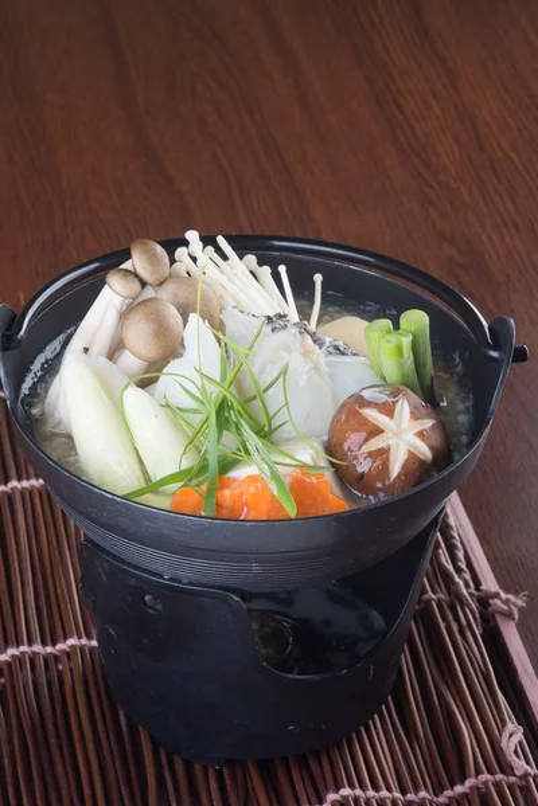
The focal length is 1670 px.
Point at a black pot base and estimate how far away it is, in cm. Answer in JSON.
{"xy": [223, 653], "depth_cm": 60.7}
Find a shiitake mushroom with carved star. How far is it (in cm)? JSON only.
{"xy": [386, 441], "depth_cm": 59.3}
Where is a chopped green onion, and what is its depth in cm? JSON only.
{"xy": [420, 345], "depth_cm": 62.8}
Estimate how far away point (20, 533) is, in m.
0.747
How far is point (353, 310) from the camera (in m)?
0.695
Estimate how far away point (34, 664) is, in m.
0.698
